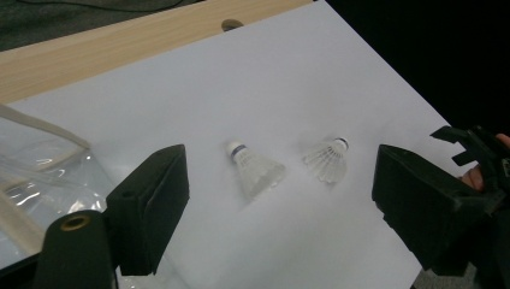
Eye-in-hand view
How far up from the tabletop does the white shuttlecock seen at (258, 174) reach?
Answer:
~56 mm
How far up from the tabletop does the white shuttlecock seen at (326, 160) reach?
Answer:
~20 mm
